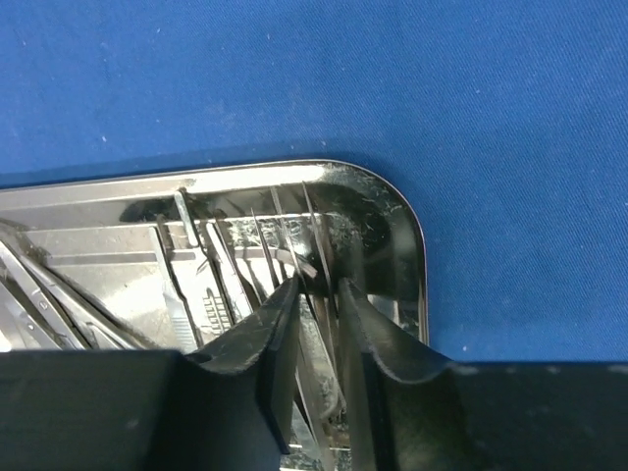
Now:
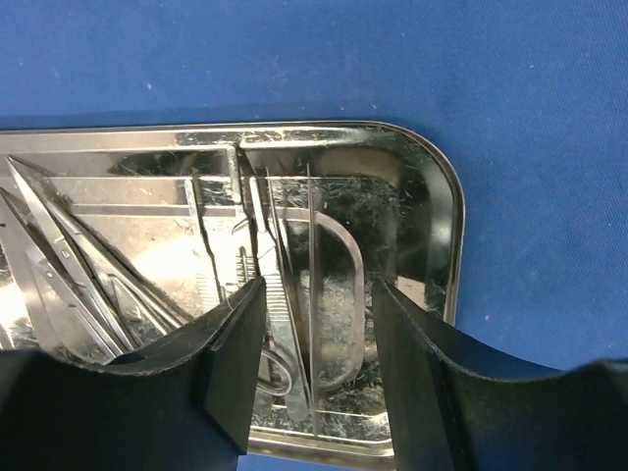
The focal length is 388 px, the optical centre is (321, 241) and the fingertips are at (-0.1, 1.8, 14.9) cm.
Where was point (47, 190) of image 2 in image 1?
[22, 244]
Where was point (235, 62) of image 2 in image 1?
[182, 109]
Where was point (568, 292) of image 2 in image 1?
[548, 318]
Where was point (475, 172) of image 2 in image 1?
[433, 202]
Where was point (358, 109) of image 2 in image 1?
[308, 146]
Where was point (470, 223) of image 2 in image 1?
[434, 254]
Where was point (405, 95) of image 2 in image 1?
[353, 129]
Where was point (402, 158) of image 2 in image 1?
[358, 192]
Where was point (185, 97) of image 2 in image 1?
[139, 147]
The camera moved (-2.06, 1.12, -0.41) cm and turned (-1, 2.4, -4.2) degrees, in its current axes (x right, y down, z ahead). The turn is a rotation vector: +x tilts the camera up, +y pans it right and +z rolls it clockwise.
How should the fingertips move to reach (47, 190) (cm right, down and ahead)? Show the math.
Same point in image 1: (22, 244)
Lens distortion: small
Corrected for the turn = (22, 244) rotated by (1, -2.4, 4.2) degrees = (-4, 214)
Parallax in x = -4 - 47 = -51 px
Pixels from centre = -4 - 321 = -325 px
Depth = (focal length · move right - pixels from centre · move ahead) / parallax = (388 · (-2.06) - (-325) · (-0.41)) / (-51) = (-799.28 - 133.25) / (-51) = -932.53 / (-51) = 18.3 cm
Right of the camera ≈ -13.2 cm
Down from the camera ≈ -2.4 cm
From the fingertips = (right, down, depth) - fingertips = (-13.2, -2.4, 18.3) - (-0.1, 1.8, 14.9) = (-13.1, -4.2, 3.4) cm
Would closing now pinch that exact spot? no
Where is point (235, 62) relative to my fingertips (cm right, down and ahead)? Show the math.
Same point in image 1: (182, 109)
Lens distortion: small
Corrected for the turn = (182, 109) rotated by (1, -2.4, 4.2) degrees = (173, 89)
Parallax in x = 173 - 235 = -62 px
Pixels from centre = 173 - 321 = -148 px
Depth = (focal length · move right - pixels from centre · move ahead) / parallax = (388 · (-2.06) - (-148) · (-0.41)) / (-62) = (-799.28 - 60.68) / (-62) = -859.96 / (-62) = 13.9 cm
Right of the camera = (x - centre x) · depth / focal length = (235 - 321) · 13.9 / 388 = -3.1 cm
Down from the camera = (y - centre y) · depth / focal length = (62 - 241) · 13.9 / 388 = -6.4 cm
From the fingertips = (right, down, depth) - fingertips = (-3.1, -6.4, 13.9) - (-0.1, 1.8, 14.9) = (-3.0, -8.2, -1.0) cm
Would closing now pinch that exact spot? no
